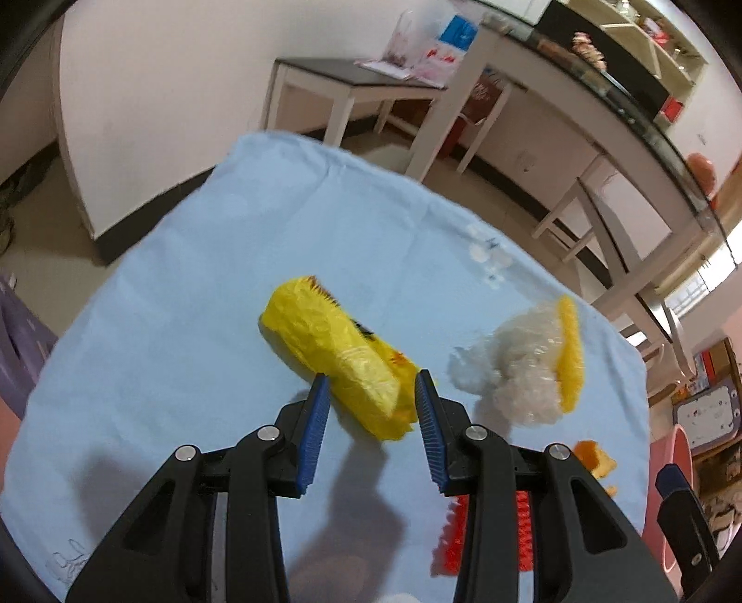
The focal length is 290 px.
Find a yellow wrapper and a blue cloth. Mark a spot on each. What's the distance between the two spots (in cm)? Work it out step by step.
Yellow wrapper: pixel (372, 377), depth ≈ 12.2 cm
Blue cloth: pixel (166, 361), depth ≈ 11.0 cm
Difference in the image plane ≈ 10.0 cm
Depth difference = 12.2 - 11.0 = 1.2 cm
Distance = sqrt(difference in the image plane^2 + depth difference^2) = sqrt(10.0^2 + 1.2^2) = 10.1 cm
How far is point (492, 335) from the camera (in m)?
0.175
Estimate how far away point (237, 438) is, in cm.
10.7
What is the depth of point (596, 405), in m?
0.192
